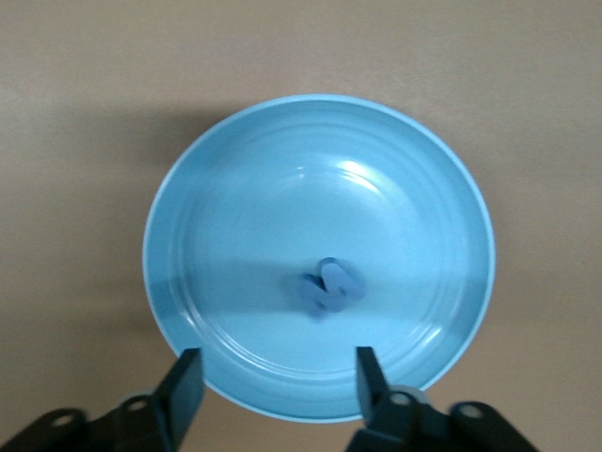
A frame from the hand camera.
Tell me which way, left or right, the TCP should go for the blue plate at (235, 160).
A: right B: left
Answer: B: left
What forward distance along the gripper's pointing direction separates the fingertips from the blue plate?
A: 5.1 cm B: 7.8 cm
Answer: A: 5.1 cm
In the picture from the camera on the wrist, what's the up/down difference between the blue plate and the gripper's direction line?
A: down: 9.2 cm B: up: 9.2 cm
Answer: B: up: 9.2 cm
